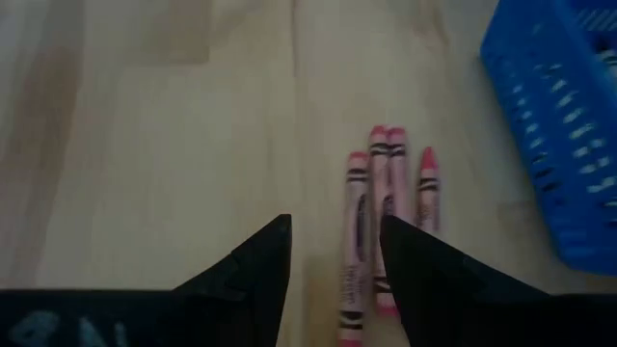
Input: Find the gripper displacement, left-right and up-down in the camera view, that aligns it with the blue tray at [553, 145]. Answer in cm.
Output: 9 cm to the right, 2 cm up
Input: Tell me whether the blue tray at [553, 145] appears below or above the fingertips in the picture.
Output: above
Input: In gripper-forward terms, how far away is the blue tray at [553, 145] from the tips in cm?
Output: ~3 cm
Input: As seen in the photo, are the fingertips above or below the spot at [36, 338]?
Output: above
